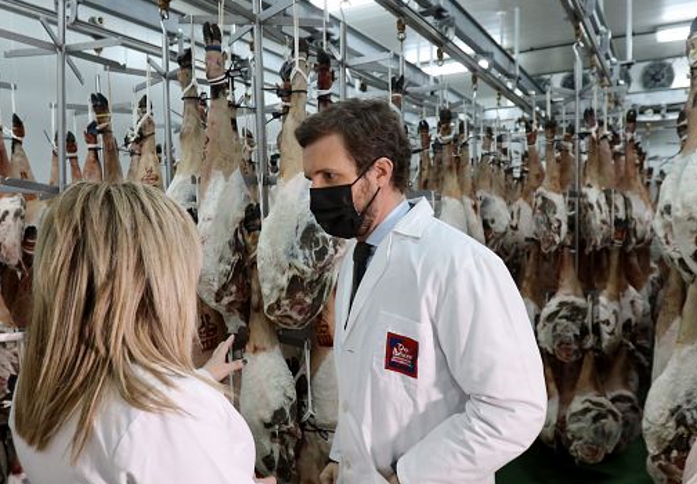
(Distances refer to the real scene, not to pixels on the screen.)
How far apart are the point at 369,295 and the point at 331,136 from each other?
46cm

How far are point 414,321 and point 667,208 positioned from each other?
128 cm

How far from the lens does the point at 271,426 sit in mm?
2553

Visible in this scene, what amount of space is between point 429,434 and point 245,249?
132 centimetres

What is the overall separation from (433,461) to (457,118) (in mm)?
3671

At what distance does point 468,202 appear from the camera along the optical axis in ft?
13.3

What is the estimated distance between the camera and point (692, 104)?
102 inches

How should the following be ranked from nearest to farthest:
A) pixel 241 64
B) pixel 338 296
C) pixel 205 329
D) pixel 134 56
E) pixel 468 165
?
1. pixel 338 296
2. pixel 205 329
3. pixel 241 64
4. pixel 468 165
5. pixel 134 56

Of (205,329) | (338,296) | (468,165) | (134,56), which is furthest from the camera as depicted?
(134,56)

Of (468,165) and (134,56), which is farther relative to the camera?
(134,56)

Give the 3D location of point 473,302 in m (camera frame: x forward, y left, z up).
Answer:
(1.59, -0.31, -0.15)

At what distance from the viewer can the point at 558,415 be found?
426 cm

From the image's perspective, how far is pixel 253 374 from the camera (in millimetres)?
2660

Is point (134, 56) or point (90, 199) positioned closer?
point (90, 199)

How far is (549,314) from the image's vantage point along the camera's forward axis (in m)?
4.04

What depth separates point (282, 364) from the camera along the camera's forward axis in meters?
2.69

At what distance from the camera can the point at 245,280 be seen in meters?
2.74

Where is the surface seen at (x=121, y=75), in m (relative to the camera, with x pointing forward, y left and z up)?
(6.46, 2.07, 1.52)

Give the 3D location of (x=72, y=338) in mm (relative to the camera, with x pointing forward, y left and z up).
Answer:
(1210, 486, -174)

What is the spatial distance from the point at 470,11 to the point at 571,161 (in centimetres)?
303

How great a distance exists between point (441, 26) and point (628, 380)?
2.58 m

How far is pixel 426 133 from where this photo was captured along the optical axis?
450cm

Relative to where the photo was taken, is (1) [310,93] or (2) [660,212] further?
(1) [310,93]
